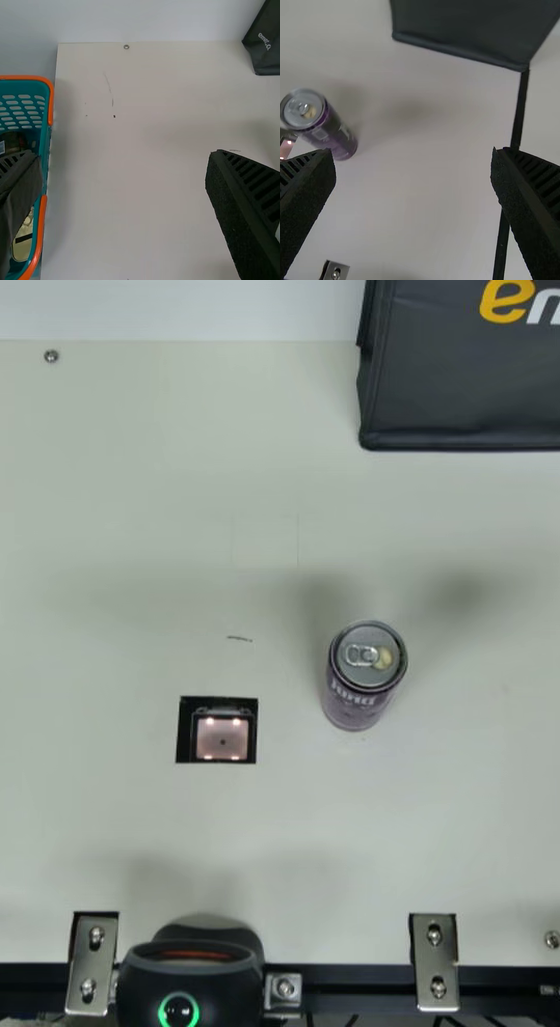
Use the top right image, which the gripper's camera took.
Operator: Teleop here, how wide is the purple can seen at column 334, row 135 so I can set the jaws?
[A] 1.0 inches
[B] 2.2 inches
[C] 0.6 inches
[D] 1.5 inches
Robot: [B] 2.2 inches
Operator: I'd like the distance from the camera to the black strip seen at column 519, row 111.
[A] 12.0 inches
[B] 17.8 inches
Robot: [B] 17.8 inches
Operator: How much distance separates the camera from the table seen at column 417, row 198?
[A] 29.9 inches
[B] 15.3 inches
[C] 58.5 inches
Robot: [B] 15.3 inches
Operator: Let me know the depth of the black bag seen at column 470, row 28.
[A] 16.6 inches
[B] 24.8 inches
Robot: [A] 16.6 inches
